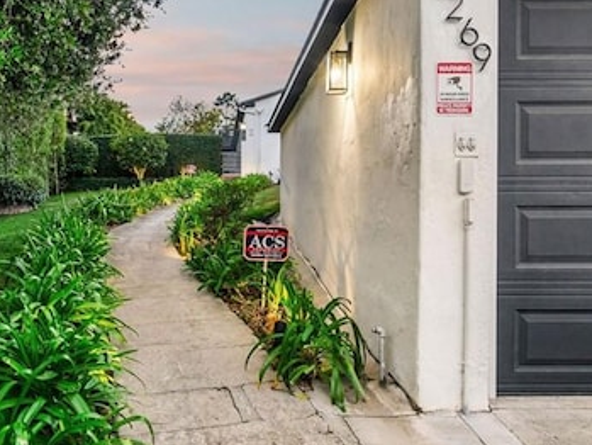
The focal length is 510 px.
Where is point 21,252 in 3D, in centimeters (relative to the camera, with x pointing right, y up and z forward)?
(-345, -38, 599)

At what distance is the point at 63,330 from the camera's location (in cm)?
278

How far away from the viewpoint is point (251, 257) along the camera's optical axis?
4125 mm

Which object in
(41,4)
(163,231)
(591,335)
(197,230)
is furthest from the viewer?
(163,231)

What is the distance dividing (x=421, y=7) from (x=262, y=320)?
2.81 m

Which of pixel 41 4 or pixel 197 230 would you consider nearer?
pixel 41 4

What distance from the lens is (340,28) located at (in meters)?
5.01

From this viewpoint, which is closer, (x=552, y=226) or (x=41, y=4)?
(x=552, y=226)

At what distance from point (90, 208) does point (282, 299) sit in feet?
22.0

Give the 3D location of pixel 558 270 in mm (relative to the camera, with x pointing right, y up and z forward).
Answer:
(1511, -274, 3368)

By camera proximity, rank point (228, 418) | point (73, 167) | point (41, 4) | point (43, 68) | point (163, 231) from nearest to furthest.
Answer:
point (228, 418), point (41, 4), point (43, 68), point (163, 231), point (73, 167)

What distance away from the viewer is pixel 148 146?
22.4 m

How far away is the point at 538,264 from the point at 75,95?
23.1 ft

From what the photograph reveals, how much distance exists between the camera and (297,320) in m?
3.74

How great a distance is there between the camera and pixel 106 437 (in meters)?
2.23

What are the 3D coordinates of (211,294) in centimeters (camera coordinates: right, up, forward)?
(-93, -77, 546)

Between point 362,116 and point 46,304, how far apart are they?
2.82 meters

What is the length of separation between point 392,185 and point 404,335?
3.09 ft

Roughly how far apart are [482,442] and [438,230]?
1094 millimetres

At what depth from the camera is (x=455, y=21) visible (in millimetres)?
3034

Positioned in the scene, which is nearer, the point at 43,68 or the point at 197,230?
the point at 43,68

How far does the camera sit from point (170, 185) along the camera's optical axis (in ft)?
54.3

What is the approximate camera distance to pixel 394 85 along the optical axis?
3484 mm
